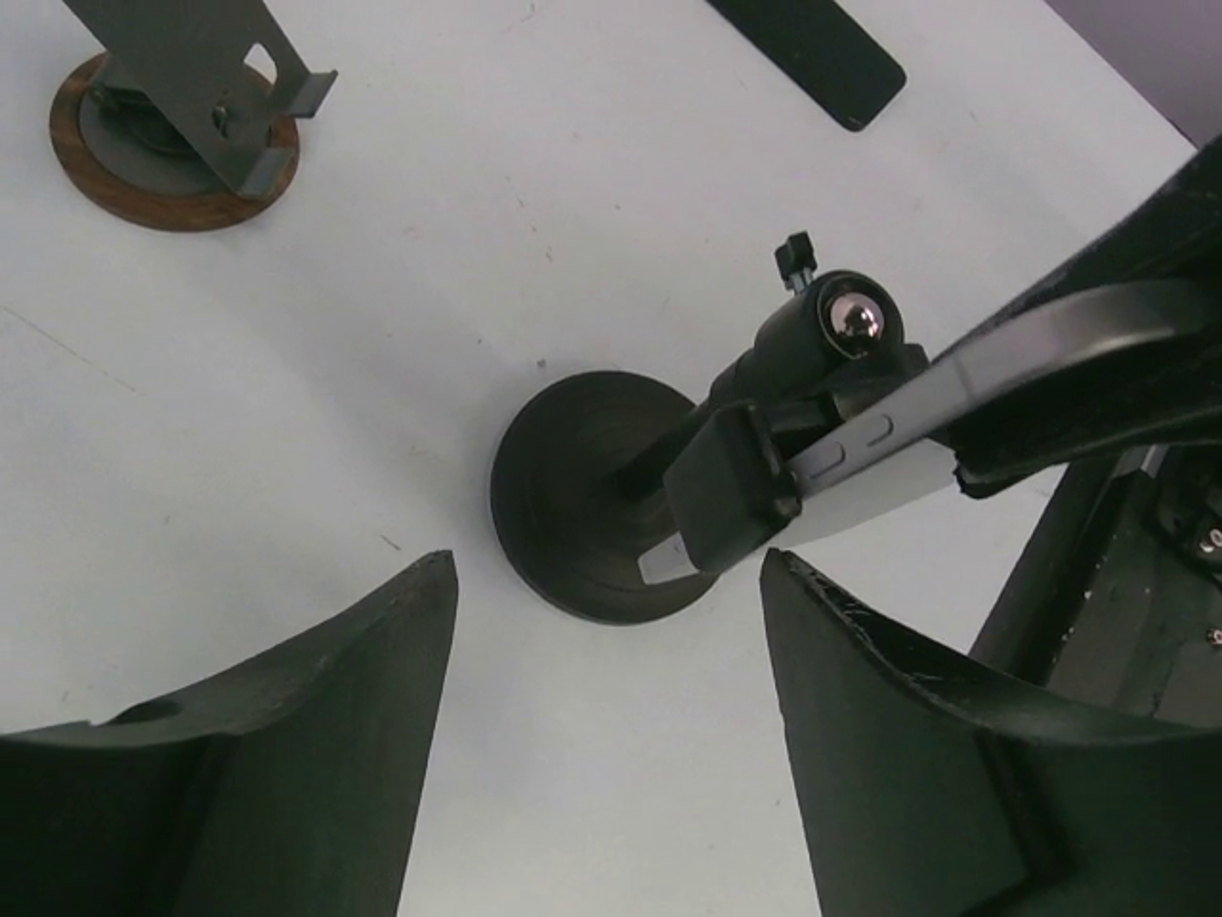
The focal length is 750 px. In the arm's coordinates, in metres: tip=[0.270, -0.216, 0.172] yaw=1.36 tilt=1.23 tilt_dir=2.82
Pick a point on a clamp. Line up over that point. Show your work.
Clamp: pixel (730, 490)
Where the gripper would land: (493, 639)
Error right in the picture ~ 0.018 m
Error up in the picture ~ 0.009 m
Picture right, in the arm's axes = (cos(yaw), sin(yaw)) = (cos(1.36), sin(1.36)) = (0.209, 0.978)
Picture up, in the arm's axes = (-sin(yaw), cos(yaw)) = (-0.978, 0.209)
Move = error right * picture right + error up * picture up = 0.018 * (0.209, 0.978) + 0.009 * (-0.978, 0.209) = (-0.005, 0.019) m
New position = tip + move = (0.270, -0.216) + (-0.005, 0.019) = (0.265, -0.197) m
Distance to move = sqrt((-0.005)**2 + 0.019**2) = 0.01965 m
Lined up to begin with (within 0.02 m)? 0.01965 < 0.02, so yes
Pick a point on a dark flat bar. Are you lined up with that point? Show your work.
Dark flat bar: pixel (812, 54)
Where the gripper would land: (493, 639)
Error right in the picture ~ 0.176 m
Error up in the picture ~ 0.356 m
Picture right, in the arm's axes = (cos(yaw), sin(yaw)) = (cos(1.36), sin(1.36)) = (0.209, 0.978)
Picture up, in the arm's axes = (-sin(yaw), cos(yaw)) = (-0.978, 0.209)
Move = error right * picture right + error up * picture up = 0.176 * (0.209, 0.978) + 0.356 * (-0.978, 0.209) = (-0.311, 0.247) m
New position = tip + move = (0.270, -0.216) + (-0.311, 0.247) = (-0.041, 0.031) m
Distance to move = sqrt((-0.311)**2 + 0.247**2) = 0.397 m
Lined up (within 0.02 m)? 0.397 >= 0.02, so no
